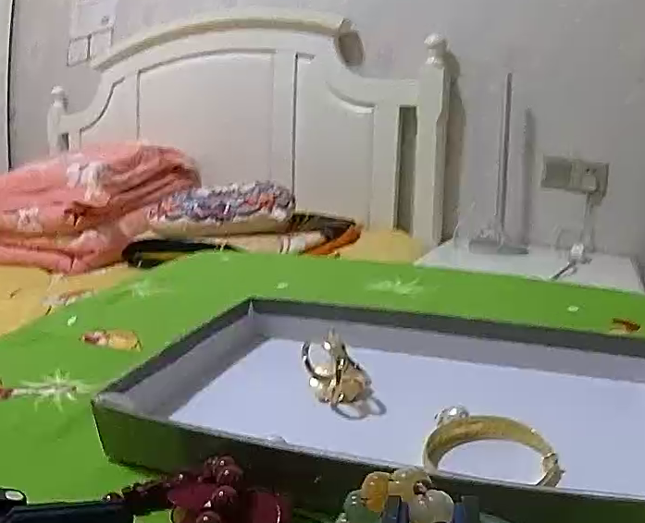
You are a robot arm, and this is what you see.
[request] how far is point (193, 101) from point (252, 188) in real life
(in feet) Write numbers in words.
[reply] Two feet
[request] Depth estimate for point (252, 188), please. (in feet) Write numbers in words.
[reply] Five feet
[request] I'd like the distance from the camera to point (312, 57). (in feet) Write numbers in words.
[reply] Five feet
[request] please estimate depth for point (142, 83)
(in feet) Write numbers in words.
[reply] Six feet
